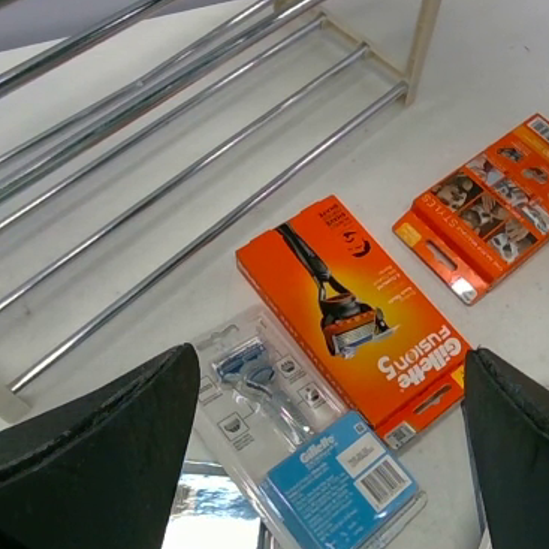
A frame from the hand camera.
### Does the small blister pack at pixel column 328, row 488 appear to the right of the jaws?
no

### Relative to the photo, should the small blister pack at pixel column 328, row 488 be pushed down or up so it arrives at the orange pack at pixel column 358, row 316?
up

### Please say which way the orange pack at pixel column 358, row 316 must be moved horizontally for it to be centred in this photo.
left

